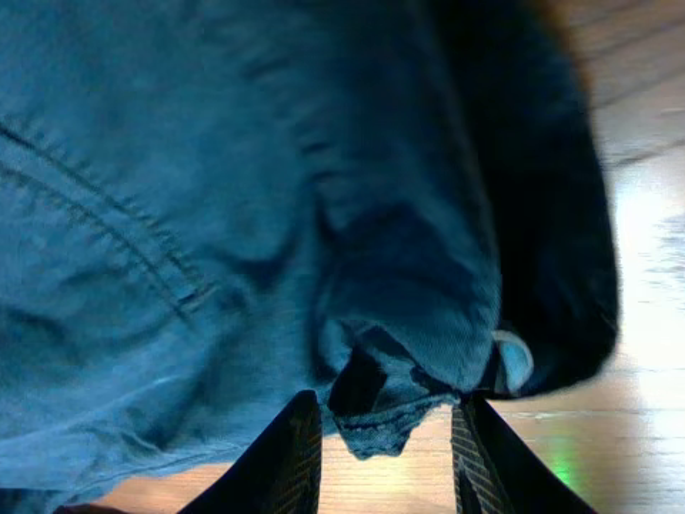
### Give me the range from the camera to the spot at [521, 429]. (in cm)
Approx. 16.4 cm

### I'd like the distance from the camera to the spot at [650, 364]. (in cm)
Approx. 12.3 cm

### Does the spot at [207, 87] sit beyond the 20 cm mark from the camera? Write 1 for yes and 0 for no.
0

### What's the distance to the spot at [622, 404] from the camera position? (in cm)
Approx. 13.8 cm

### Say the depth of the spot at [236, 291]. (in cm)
Approx. 13.6 cm

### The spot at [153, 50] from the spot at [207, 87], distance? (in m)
Approx. 0.013 m

